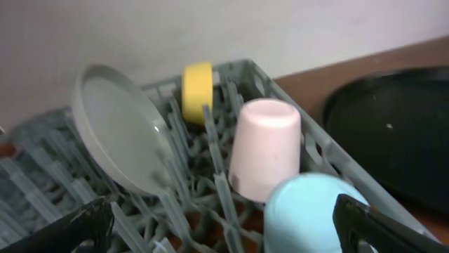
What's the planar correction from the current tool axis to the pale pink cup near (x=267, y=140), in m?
right by 0.038; down by 0.029
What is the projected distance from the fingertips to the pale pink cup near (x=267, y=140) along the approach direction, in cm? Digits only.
10.8
